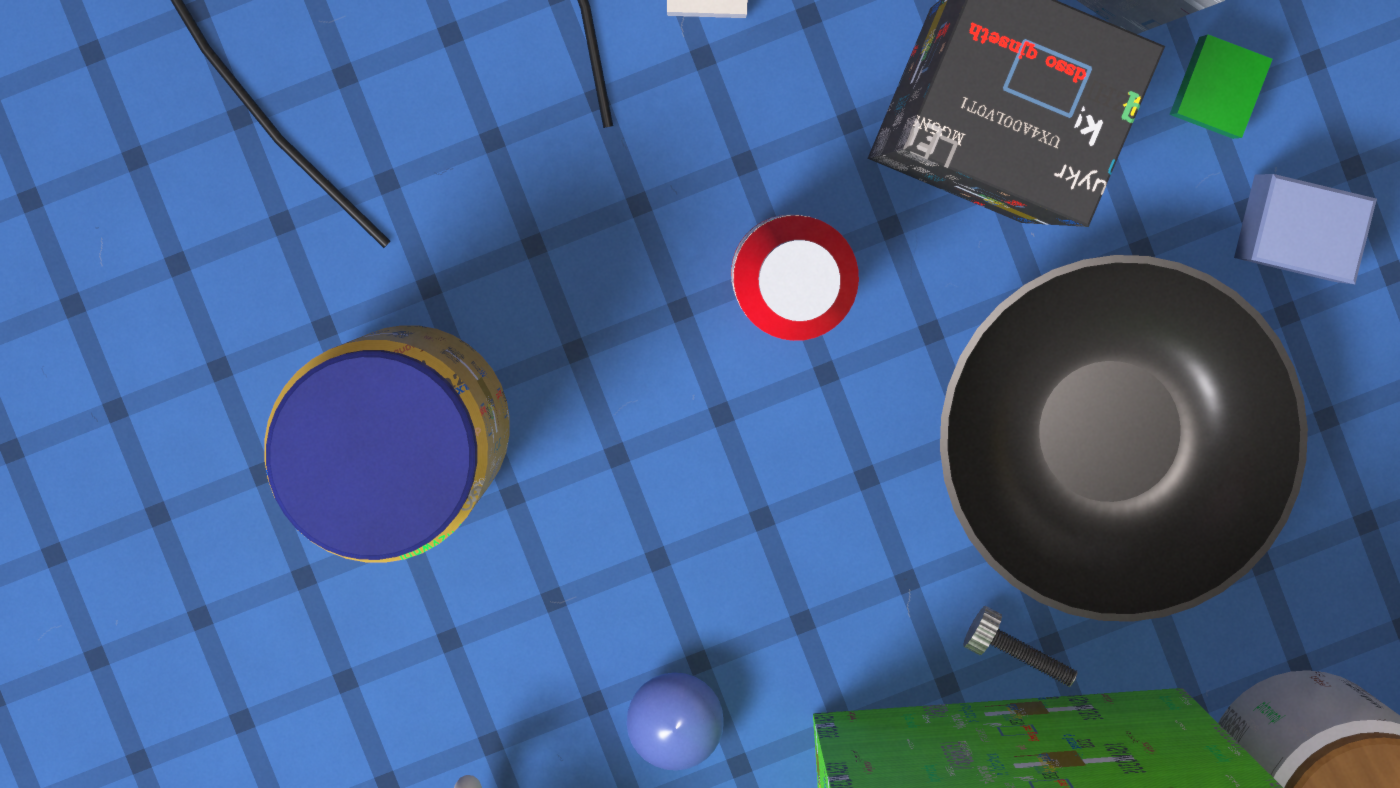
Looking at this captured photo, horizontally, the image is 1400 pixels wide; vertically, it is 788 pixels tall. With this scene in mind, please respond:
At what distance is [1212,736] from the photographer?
1.07 metres

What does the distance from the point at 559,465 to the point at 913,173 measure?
0.627 feet

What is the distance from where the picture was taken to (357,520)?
1.01 m

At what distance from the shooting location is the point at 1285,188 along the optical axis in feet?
3.67

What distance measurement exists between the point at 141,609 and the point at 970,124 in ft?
1.40

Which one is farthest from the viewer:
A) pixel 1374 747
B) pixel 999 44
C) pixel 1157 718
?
pixel 1157 718

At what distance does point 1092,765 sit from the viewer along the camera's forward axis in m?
1.03

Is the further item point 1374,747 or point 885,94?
point 885,94

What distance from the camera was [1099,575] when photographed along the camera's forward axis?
3.773 feet

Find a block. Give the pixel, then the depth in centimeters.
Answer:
(1305,228), 111.9 centimeters

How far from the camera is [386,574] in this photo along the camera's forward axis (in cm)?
116.7

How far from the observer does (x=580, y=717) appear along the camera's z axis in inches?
46.13

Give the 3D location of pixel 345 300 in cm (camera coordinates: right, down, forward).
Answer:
(-14.6, -3.9, 116.0)

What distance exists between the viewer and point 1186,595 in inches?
44.59

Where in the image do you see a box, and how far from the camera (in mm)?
(1017, 106), 958 mm

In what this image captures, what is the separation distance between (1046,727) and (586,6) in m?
0.34

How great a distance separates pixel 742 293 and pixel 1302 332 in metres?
0.25

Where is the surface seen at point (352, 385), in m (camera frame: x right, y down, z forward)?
(-0.125, -0.003, 1.012)

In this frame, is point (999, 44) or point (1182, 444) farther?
point (1182, 444)
